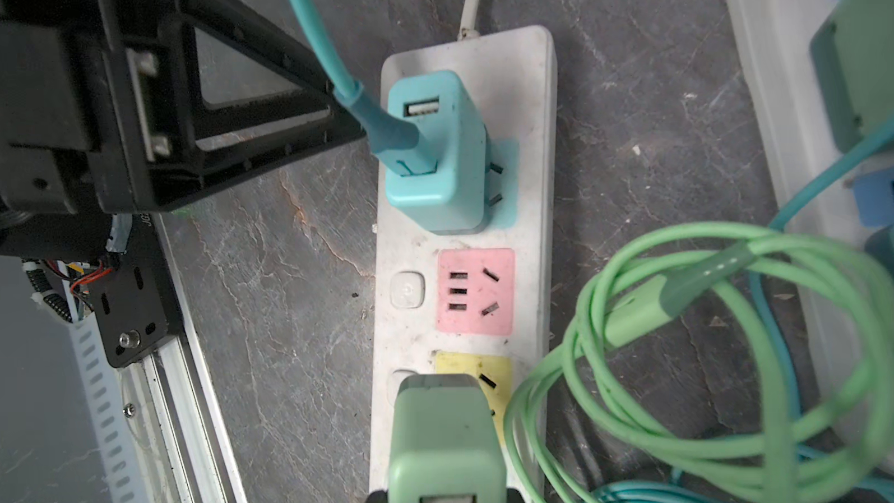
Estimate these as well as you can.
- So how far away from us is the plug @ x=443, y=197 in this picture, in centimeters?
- 11.6 centimeters
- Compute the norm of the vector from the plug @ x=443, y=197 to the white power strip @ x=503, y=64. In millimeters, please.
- 78 millimeters
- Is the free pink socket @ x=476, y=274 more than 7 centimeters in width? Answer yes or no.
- no
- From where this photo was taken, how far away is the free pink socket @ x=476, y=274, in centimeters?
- 16.0 centimeters
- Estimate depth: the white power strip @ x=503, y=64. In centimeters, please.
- 15.6 centimeters
